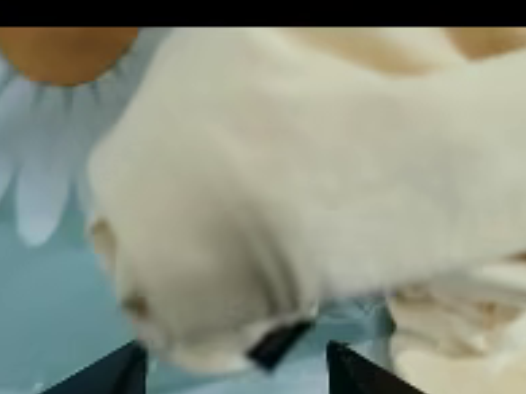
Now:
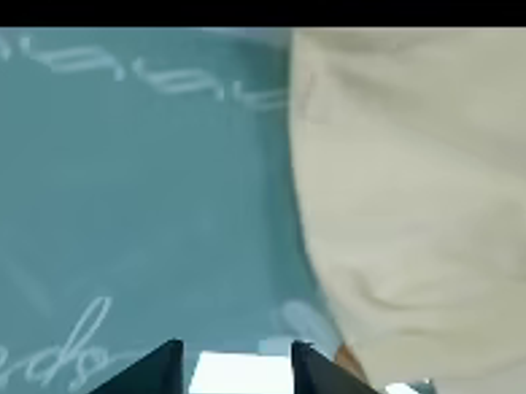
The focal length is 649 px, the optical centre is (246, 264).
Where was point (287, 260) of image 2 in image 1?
out of view
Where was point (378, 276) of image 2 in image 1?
out of view
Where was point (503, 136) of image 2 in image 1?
out of view
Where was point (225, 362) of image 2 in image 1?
out of view
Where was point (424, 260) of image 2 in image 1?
out of view
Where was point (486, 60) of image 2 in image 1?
out of view
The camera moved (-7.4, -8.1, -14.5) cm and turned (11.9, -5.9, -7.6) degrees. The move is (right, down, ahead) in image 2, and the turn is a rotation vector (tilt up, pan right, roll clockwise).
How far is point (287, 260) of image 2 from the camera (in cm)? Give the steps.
Match in image 1: out of view, so can't triangulate
Depth by eye ≈ 27.3 cm
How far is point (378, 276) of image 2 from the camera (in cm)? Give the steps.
Match in image 1: out of view, so can't triangulate
Depth by eye ≈ 29.6 cm
